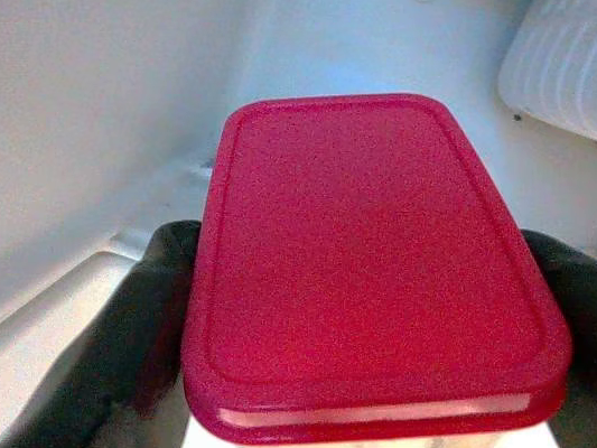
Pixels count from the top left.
**Question:** How far does the point at (124, 417) lie from the point of view of this shot, in meters? No need to be exact.
**Answer:** 0.06m.

**Question:** I need the actual distance from the dark red lid located at (372, 258) to the point at (401, 438), not the on-screen one. Give it in meters. No need to be exact.
**Answer:** 0.03m.

**Question:** Depth comparison between the dark red lid located at (372, 258) and the point at (342, 33): which is farther?
**Answer:** The point at (342, 33).

